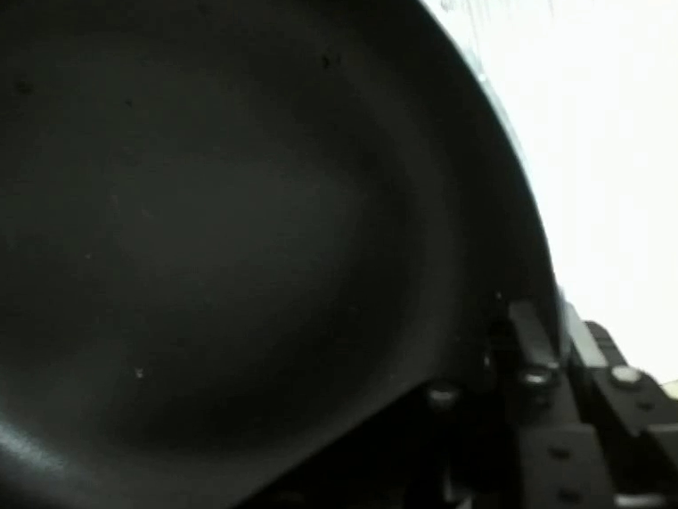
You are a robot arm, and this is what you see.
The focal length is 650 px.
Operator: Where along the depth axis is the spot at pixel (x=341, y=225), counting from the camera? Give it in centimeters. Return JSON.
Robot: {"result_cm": 19.9}
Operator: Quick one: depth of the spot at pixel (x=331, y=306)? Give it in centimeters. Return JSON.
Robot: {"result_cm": 20.6}
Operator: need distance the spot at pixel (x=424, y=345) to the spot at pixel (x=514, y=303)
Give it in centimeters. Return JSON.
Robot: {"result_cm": 3.7}
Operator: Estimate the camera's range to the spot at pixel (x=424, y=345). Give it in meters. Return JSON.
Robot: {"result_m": 0.192}
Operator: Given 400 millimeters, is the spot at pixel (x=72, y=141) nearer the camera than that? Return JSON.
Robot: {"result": true}
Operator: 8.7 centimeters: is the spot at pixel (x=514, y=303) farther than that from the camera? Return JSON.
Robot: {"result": true}
